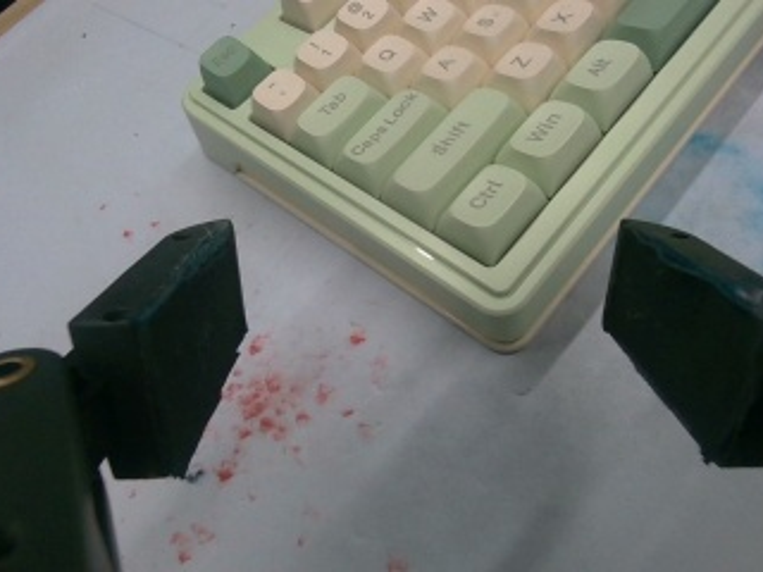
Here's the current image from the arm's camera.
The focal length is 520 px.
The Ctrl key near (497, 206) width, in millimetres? 23 millimetres.
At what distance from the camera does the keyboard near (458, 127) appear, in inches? 5 inches.
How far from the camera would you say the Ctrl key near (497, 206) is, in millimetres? 120 millimetres.
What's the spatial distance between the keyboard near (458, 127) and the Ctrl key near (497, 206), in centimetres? 3 centimetres.
